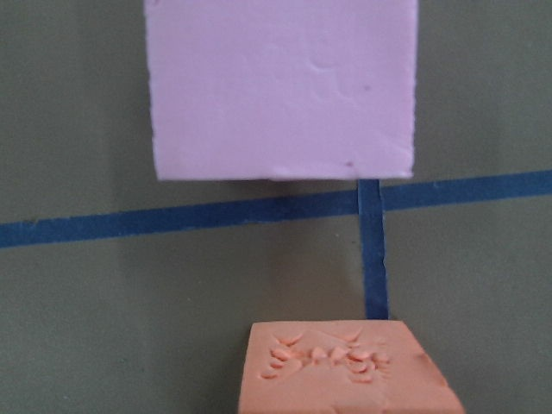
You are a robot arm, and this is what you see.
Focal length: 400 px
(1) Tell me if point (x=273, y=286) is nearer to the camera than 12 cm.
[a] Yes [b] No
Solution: [b] No
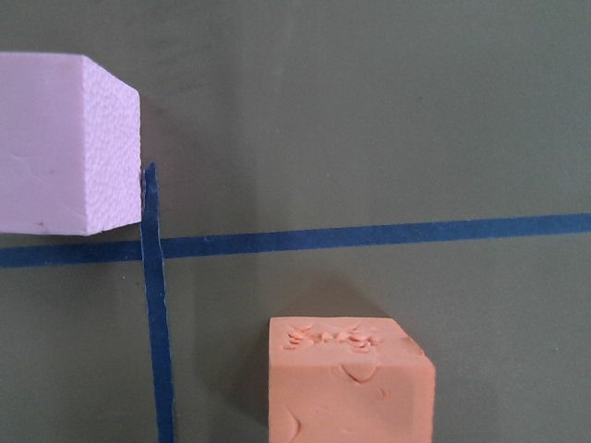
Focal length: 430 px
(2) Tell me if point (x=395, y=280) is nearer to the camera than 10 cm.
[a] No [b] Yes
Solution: [a] No
